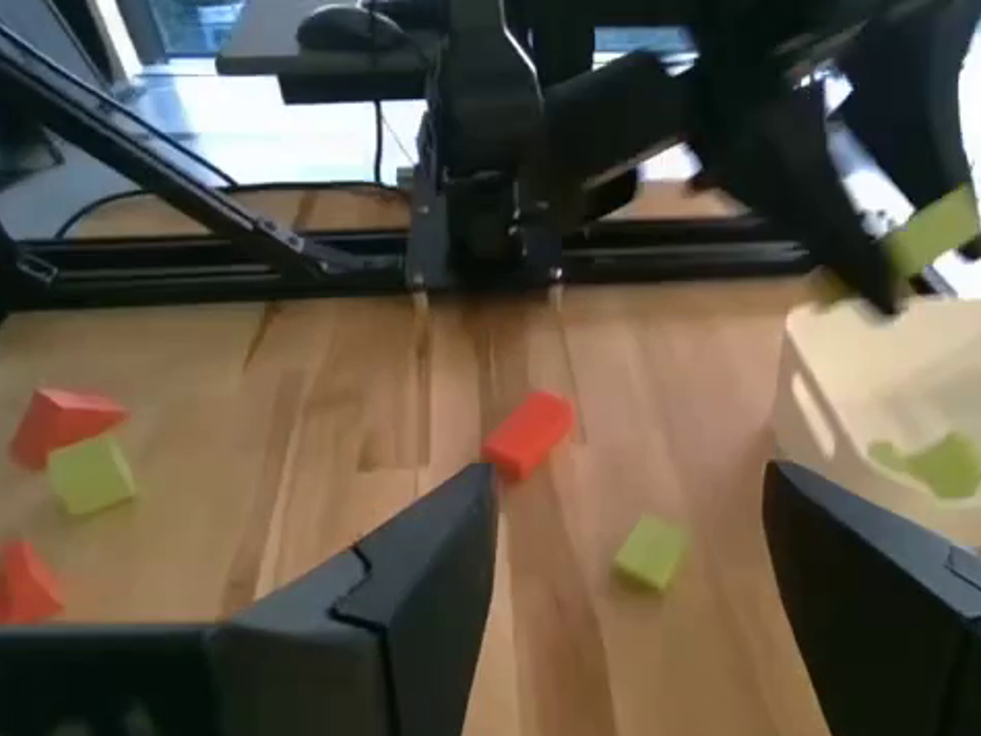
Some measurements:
Q1. Scanning the image from right to left, would you reach the yellow-green block at (91, 476) after or before the gripper?
A1. after

Q2. If a sheet slid horizontally across the camera's lens and covered the red block at (542, 422) before the yellow-green block at (91, 476), which side did it come in from, left or right?
A2. right

